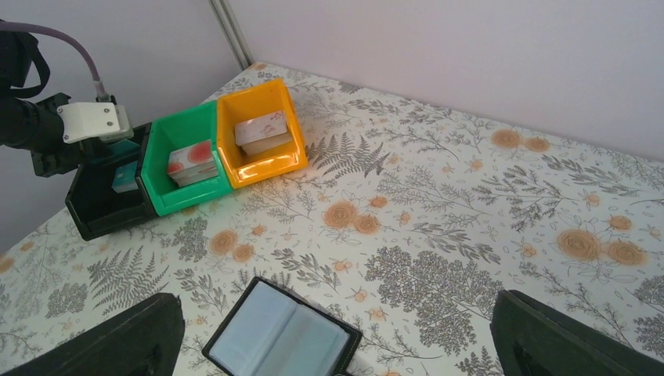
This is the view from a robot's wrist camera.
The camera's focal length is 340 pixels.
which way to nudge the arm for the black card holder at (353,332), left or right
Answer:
Right
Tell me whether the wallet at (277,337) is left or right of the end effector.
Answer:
Left
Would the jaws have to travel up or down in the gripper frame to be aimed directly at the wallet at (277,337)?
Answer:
Down
